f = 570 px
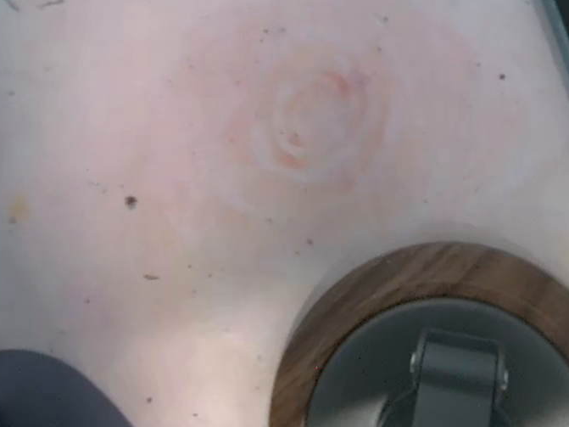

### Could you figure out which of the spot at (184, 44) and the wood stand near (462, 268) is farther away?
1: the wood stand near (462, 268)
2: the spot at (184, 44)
2

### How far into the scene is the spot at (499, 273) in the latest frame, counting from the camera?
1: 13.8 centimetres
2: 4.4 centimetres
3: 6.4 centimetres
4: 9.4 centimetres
1

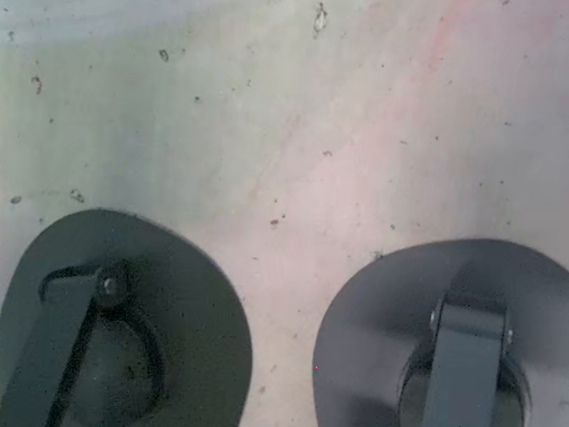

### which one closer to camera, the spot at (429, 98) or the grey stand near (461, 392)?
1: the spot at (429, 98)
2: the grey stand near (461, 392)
2

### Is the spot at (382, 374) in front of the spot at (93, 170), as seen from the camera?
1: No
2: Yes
2

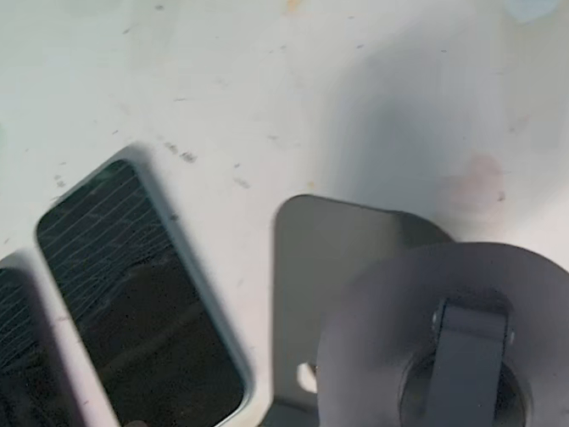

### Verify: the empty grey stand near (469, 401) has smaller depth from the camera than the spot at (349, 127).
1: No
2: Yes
2

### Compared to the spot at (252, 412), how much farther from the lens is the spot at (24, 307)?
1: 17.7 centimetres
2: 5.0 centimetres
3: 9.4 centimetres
2

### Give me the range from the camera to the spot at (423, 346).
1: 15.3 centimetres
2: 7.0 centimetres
1

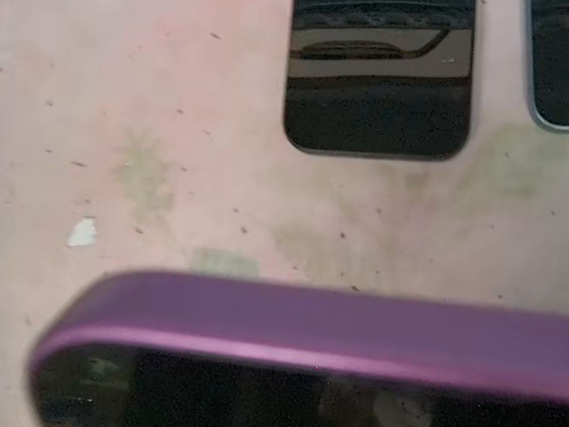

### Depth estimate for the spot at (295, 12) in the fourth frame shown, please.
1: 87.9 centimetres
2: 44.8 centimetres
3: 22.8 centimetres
3

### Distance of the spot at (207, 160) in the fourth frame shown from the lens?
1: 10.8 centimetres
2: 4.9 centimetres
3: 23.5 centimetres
3

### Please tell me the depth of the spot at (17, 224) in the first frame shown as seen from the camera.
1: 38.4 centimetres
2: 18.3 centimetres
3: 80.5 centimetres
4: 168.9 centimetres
2

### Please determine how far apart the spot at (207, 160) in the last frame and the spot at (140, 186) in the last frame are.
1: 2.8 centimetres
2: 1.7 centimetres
1

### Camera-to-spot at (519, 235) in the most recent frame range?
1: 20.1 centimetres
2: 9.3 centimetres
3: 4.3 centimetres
1

